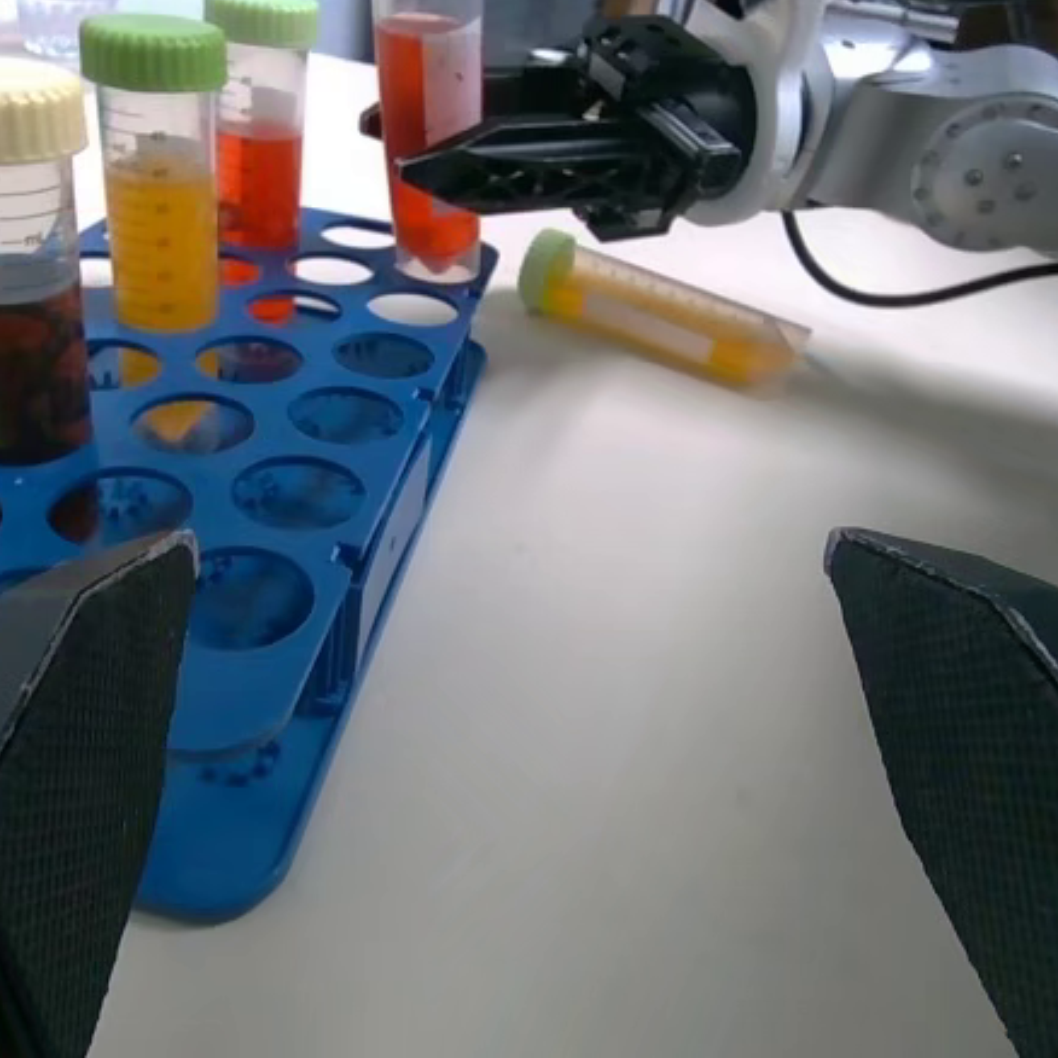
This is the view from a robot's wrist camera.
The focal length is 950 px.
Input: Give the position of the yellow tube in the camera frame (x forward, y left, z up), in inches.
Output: (15.1, -4.2, 2.3)
